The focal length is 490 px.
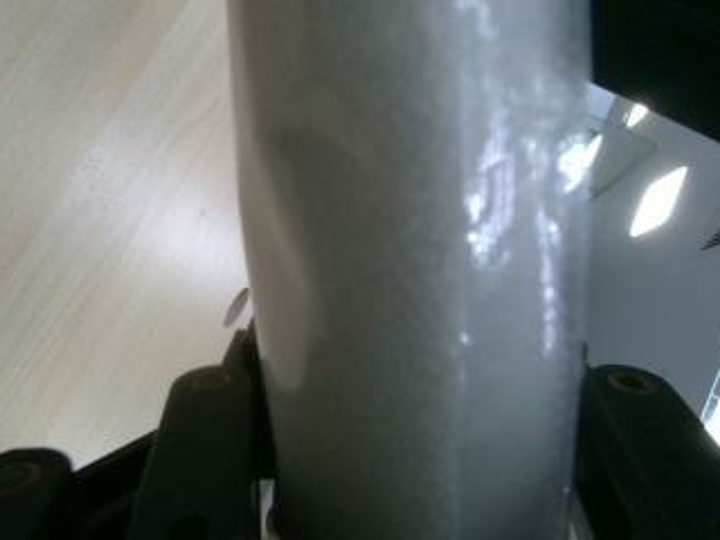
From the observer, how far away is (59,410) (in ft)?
0.964

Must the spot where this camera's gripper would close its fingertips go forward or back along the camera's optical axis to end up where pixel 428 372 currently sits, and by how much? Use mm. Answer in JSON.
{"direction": "back", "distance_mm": 51}

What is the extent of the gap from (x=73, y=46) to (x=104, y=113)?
0.125 ft

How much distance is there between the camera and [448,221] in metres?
0.059

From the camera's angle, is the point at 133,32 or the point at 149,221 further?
the point at 149,221

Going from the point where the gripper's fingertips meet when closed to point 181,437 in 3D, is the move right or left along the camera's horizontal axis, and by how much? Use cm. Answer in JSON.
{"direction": "left", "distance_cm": 3.0}

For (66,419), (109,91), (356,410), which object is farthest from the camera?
(66,419)

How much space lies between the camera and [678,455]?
6.4 cm

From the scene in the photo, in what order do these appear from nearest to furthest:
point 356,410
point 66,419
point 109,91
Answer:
point 356,410
point 109,91
point 66,419

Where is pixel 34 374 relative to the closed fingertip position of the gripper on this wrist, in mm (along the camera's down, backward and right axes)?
(50, -144, -180)

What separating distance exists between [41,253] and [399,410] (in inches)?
8.86

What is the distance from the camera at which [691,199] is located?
186.0 centimetres

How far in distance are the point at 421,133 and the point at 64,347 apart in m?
0.284

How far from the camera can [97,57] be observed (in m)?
0.209

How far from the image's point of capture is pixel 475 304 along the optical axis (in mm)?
61

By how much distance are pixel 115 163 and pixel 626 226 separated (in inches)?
83.83

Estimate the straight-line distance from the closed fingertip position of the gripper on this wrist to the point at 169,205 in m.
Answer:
0.254

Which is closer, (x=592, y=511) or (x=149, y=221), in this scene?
(x=592, y=511)

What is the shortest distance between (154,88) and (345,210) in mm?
242

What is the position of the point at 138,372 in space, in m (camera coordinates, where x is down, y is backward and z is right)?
(0.081, -0.382, -0.176)

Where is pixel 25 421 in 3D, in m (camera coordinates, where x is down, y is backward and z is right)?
(0.085, -0.265, -0.186)

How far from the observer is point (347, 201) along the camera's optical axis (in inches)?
2.29

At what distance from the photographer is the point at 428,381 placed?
6.2cm

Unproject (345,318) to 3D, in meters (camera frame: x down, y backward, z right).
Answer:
(0.006, -0.061, -0.002)

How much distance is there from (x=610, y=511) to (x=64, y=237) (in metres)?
0.250

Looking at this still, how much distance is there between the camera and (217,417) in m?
0.070

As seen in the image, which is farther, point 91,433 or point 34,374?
point 91,433
